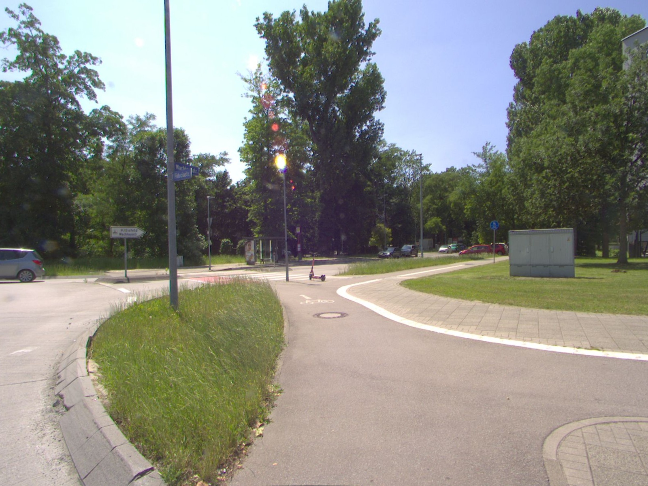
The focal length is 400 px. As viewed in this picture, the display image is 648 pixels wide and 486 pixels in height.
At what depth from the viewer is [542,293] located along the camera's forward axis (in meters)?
10.1

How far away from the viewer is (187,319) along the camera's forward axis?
7495mm

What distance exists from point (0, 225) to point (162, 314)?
3422 centimetres

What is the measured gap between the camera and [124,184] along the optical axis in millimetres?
37120

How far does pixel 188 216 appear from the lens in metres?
37.4

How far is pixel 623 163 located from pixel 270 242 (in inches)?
1039

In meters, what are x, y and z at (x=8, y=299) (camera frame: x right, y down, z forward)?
(-9.08, 1.57, 11.07)

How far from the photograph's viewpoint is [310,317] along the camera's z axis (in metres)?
8.20

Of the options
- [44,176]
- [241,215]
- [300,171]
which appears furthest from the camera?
[241,215]

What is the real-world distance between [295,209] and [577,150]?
30315 mm

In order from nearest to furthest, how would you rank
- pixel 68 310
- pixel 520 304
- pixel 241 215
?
pixel 520 304 < pixel 68 310 < pixel 241 215

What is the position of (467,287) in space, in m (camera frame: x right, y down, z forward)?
(4.34, 1.31, 12.25)

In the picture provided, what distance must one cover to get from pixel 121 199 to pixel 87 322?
101 ft

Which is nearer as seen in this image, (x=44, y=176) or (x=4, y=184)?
(x=44, y=176)

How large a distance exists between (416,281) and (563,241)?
5.11 metres

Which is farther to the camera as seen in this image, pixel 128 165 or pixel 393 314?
pixel 128 165

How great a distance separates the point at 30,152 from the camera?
34751mm

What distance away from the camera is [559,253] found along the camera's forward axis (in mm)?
14122

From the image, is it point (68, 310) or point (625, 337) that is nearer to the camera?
point (625, 337)

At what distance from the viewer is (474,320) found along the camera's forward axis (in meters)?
7.41

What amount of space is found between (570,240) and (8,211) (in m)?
39.1

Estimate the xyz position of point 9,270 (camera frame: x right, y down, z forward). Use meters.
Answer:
(-14.78, 1.24, 18.08)

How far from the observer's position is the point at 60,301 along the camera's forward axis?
35.8 ft
